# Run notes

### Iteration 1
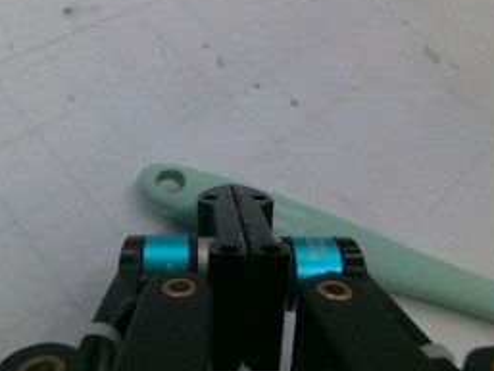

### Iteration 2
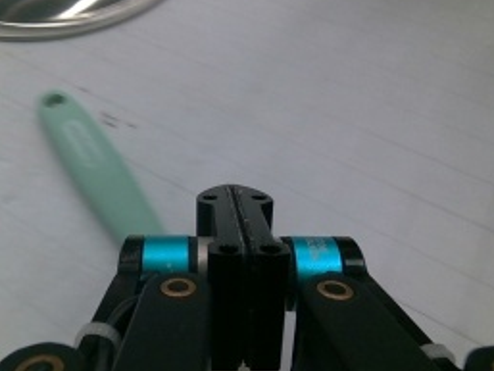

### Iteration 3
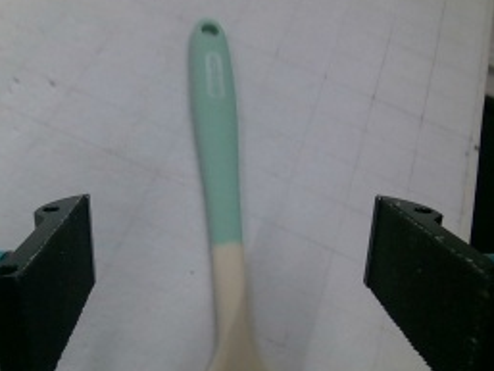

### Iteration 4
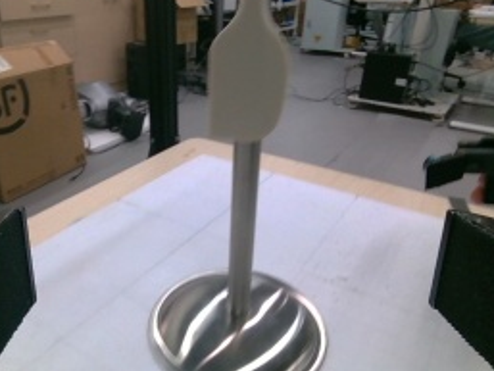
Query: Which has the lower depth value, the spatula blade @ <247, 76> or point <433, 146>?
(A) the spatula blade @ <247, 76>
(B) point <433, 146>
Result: A
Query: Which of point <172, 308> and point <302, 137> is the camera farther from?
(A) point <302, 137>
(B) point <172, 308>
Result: A
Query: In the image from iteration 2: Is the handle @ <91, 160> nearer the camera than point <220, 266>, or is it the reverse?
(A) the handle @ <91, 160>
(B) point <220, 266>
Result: B
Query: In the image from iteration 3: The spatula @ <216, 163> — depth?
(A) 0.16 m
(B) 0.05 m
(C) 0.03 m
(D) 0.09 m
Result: A
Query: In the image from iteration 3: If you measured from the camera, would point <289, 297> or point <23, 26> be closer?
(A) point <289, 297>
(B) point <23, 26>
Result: A
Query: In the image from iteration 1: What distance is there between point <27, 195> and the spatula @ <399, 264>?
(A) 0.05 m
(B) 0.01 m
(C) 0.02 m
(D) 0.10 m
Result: D
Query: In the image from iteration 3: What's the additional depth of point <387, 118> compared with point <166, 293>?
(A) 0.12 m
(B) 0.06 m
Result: B
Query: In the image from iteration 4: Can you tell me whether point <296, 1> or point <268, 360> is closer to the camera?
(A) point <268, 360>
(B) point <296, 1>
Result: A
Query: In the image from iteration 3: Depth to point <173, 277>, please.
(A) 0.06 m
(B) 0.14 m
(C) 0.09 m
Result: B
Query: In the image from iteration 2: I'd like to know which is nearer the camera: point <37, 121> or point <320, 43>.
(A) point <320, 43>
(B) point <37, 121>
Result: B
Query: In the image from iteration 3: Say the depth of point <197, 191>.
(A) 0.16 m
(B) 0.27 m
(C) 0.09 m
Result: A
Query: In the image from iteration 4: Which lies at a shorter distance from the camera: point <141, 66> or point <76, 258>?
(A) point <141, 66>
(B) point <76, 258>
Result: B
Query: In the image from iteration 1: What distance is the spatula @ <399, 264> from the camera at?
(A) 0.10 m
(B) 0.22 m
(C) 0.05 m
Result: A
